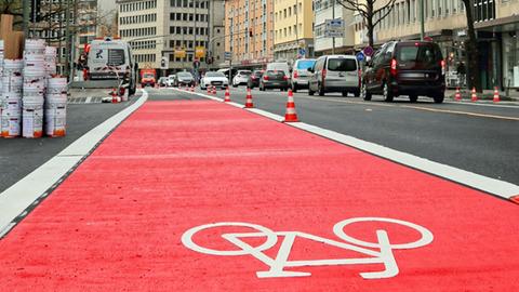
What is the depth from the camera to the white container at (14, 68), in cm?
1162.1
